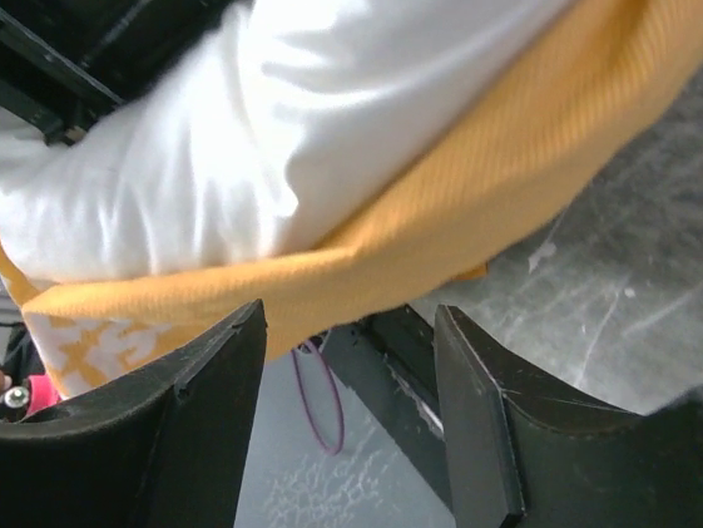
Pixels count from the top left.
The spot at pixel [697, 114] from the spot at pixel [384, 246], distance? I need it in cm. about 34.6 cm
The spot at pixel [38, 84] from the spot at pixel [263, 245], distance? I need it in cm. about 10.1 cm
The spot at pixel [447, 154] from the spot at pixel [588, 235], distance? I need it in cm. about 33.3 cm
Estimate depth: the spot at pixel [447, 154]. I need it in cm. about 15.2 cm
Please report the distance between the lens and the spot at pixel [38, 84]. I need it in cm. about 19.2 cm
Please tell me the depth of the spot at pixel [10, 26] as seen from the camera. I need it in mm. about 174 mm
